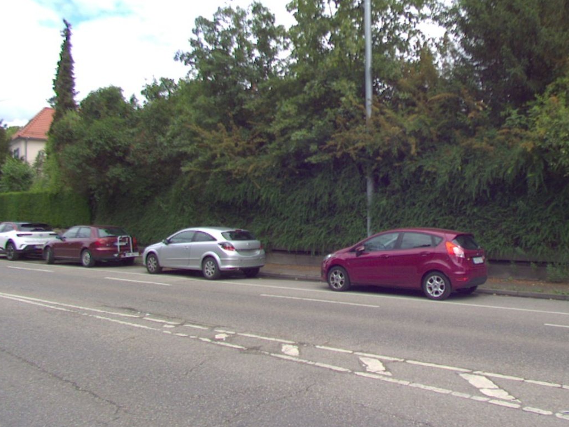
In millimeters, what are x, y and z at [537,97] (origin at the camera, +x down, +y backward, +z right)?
(-2856, -13386, 6398)

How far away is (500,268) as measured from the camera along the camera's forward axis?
13.6 metres

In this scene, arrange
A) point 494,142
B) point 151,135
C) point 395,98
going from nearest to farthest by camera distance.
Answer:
1. point 494,142
2. point 395,98
3. point 151,135

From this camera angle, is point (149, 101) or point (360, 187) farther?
point (149, 101)

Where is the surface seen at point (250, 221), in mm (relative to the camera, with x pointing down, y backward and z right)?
(291, -19659, -1144)

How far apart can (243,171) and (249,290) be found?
20.7 ft

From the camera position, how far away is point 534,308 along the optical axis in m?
9.51

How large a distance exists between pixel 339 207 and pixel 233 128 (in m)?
5.30

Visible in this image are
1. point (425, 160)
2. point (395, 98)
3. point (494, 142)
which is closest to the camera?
point (494, 142)

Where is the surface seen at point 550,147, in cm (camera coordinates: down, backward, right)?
(-146, -1209, 610)

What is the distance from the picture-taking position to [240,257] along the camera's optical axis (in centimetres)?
1542

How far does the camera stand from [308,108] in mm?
17694

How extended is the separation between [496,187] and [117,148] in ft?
47.1

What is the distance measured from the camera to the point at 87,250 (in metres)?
19.8

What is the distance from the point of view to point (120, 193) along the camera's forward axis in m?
25.0

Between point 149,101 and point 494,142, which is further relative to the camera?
point 149,101

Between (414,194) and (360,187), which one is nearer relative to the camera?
(414,194)

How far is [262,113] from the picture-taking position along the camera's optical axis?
19.6 metres

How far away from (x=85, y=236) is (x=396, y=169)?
38.1ft

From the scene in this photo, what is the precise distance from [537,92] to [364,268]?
635cm

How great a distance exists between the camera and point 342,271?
1251 centimetres

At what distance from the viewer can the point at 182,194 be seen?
2200 cm

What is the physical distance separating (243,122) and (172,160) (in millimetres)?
3816
